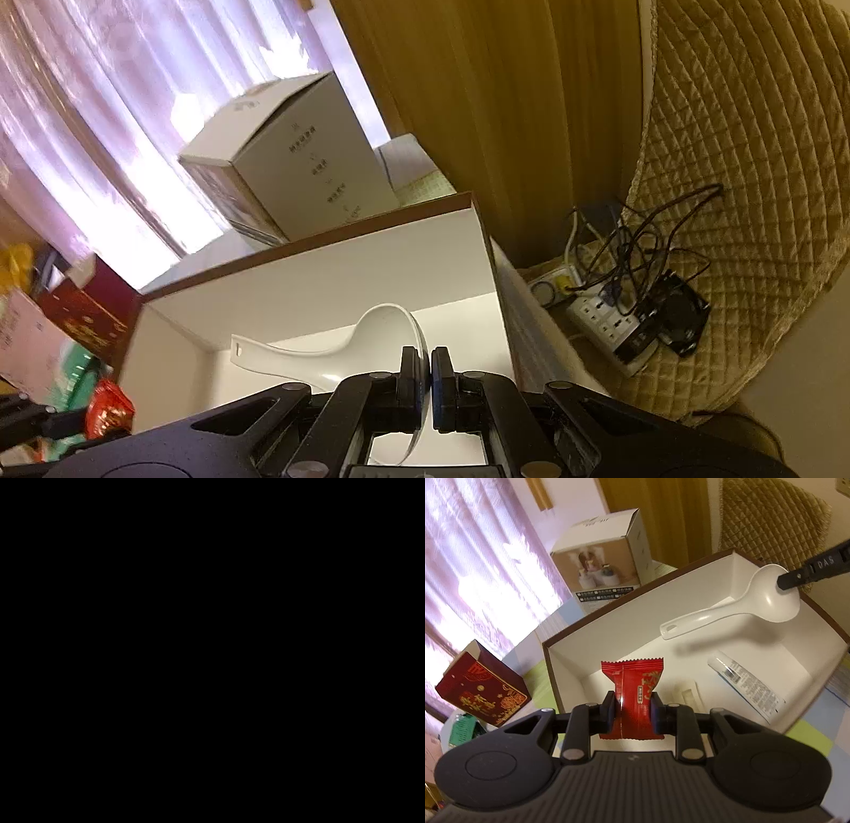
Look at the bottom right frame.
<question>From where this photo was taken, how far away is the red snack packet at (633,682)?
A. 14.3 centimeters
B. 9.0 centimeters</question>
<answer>A</answer>
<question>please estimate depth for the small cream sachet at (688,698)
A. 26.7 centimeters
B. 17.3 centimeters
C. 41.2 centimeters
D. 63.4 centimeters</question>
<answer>A</answer>
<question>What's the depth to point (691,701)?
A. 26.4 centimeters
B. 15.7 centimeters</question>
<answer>A</answer>
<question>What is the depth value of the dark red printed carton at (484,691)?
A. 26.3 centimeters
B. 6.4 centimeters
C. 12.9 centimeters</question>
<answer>A</answer>
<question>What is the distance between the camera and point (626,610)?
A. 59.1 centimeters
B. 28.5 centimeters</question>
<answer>B</answer>
